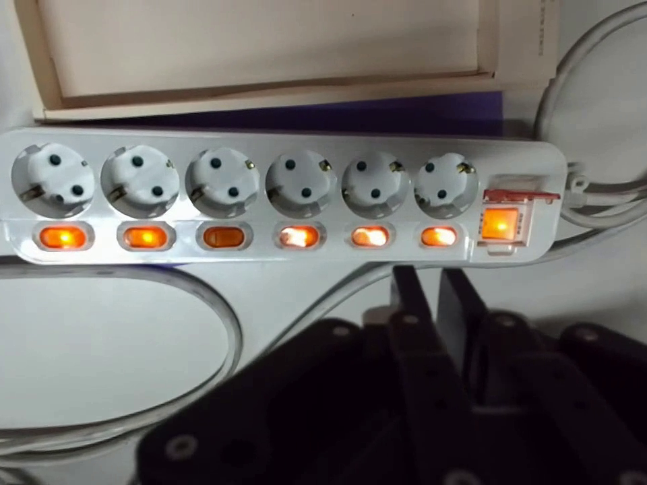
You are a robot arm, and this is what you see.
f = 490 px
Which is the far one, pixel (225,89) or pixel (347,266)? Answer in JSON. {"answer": "pixel (347,266)"}
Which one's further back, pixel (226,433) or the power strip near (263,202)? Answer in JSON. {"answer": "power strip near (263,202)"}
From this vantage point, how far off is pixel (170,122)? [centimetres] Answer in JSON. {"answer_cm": 28.8}
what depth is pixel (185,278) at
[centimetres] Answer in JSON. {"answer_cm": 32.1}
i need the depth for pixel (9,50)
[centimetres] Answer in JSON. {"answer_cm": 27.4}
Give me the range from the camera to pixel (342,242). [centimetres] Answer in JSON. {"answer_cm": 29.4}
